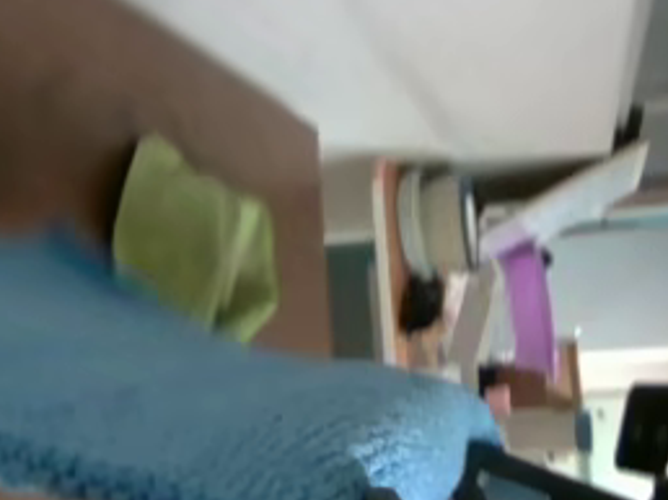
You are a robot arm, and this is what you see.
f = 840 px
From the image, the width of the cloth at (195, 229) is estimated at 9 centimeters.
